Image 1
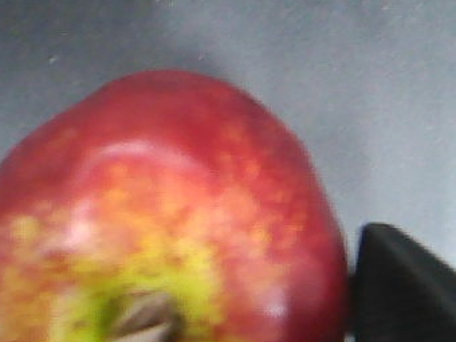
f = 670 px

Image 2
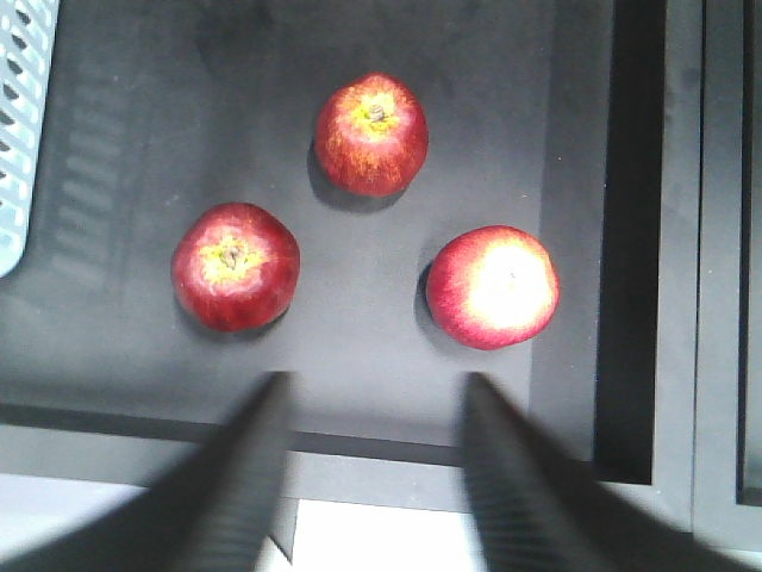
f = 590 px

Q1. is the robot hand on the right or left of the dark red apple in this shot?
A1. Right.

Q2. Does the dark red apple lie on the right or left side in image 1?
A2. Left.

